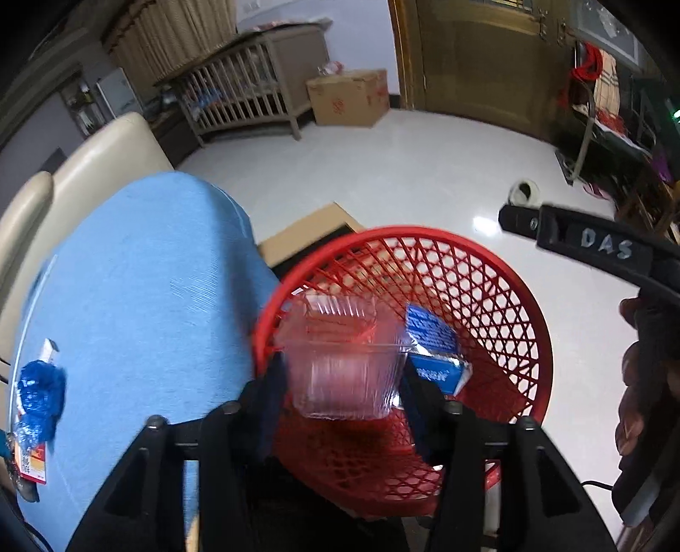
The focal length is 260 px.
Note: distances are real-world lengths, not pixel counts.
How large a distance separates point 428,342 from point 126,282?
1.016 feet

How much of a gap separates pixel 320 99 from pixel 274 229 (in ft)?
3.657

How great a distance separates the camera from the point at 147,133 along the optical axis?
55.1 cm

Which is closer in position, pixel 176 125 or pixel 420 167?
pixel 420 167

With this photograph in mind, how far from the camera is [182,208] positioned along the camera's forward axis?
0.254 meters

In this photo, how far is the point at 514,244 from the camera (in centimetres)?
86.1

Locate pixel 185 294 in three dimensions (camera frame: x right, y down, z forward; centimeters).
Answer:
(-12.1, 0.1, 18.0)

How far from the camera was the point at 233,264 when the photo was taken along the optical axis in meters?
0.202

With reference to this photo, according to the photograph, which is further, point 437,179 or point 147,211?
point 437,179

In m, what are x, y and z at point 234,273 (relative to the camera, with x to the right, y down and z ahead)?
(-0.084, -0.015, 0.198)

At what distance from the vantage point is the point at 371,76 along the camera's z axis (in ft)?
4.233

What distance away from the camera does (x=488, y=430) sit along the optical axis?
2.64 inches

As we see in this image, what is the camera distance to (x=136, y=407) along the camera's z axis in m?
0.133

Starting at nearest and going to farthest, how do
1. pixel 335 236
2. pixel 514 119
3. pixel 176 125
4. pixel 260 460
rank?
pixel 260 460
pixel 335 236
pixel 514 119
pixel 176 125

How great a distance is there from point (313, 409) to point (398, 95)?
7.245ft

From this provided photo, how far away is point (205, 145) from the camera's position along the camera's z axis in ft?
6.785

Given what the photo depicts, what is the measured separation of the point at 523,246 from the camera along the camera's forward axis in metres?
0.848

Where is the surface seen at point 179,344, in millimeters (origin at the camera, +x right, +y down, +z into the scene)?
(-113, 37, 156)

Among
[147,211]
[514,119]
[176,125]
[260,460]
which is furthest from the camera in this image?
[176,125]

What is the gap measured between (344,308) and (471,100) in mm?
2101

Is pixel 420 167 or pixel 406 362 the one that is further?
pixel 420 167

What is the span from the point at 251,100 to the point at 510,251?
6.183 ft

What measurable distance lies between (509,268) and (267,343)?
21.9cm
